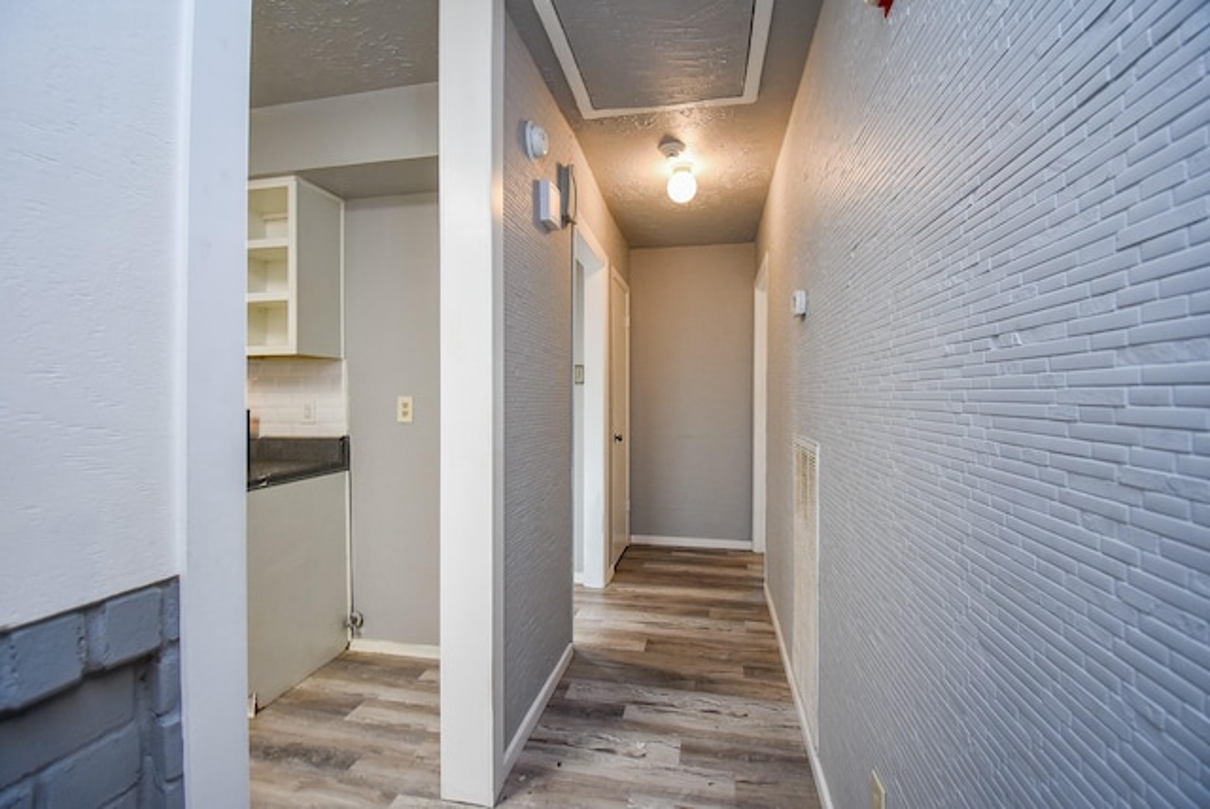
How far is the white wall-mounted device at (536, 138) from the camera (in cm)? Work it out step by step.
Opposite edges: (533, 121), (536, 159)
True size: about 13.2 cm
Apparent size = sqrt((536 - 533)^2 + (159 - 121)^2) = 38 px
Focal length: about 500 px
Distance = focal length * true size / apparent size = 500 * 13.2 / 38 = 173.7 cm
